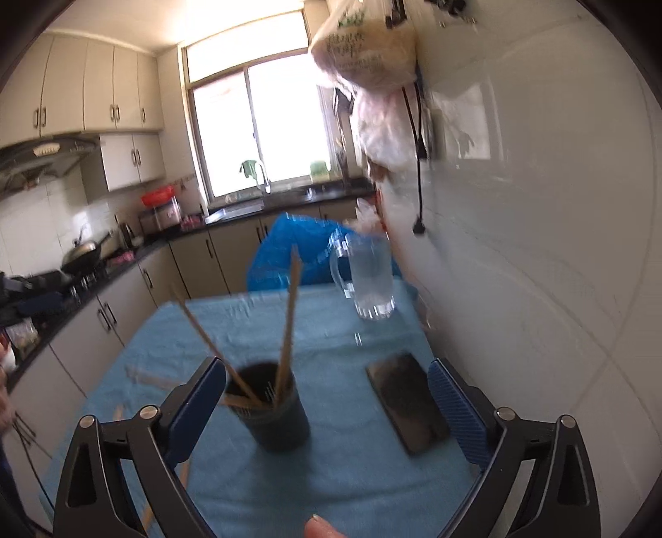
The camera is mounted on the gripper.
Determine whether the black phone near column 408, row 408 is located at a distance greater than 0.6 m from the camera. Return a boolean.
false

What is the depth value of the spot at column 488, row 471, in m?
0.040 m

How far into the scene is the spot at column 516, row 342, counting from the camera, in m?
0.279 m

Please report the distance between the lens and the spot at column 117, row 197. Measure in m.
1.455 m

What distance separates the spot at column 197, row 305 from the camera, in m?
0.643 m

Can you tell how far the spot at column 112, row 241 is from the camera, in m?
1.429 m

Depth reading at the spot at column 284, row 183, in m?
1.928 m

